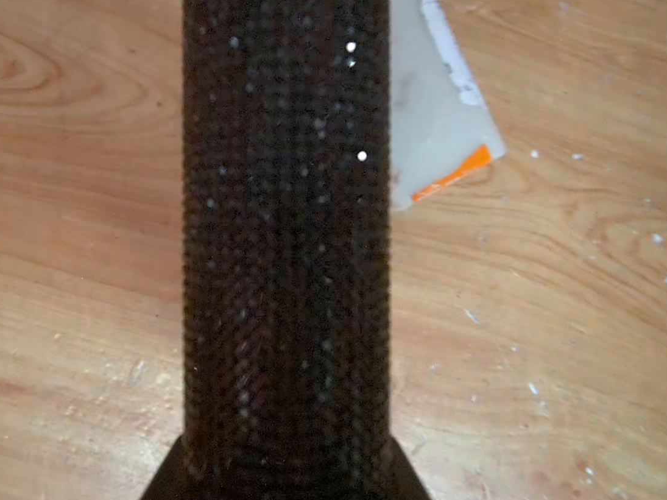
[request] Is the gap between the camera and the point at [487, 129] smaller than 0.2 m? (Y/N)
[reply] Y
[request] depth from camera for the point at [571, 125]
Give it in meters. Digits only.
[reply] 0.189
[request] Is the black microphone at [286, 154] in excess of 0.04 m from the lens? (Y/N)
[reply] Y
[request] Quick check: how far is the black microphone at [286, 154] from the point at [571, 125] in meters? Digits only.
[reply] 0.172
[request] Could you estimate how far the point at [93, 310] is from the camera in meters? Digits only.
[reply] 0.162
[request] whats closer to the camera the point at [619, 435] or the point at [276, 455]
[reply] point at [276, 455]
